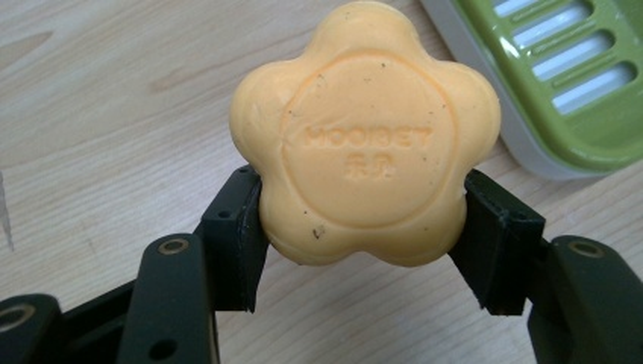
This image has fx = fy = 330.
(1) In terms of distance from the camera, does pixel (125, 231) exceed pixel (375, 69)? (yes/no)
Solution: yes
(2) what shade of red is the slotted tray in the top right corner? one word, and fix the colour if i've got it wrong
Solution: green
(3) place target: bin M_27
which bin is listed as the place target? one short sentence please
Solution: the place target is bin M_27.
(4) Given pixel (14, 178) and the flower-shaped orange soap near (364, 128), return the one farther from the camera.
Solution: pixel (14, 178)
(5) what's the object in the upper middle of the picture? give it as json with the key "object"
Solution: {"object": "bar of soap"}
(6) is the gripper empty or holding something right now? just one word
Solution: holding
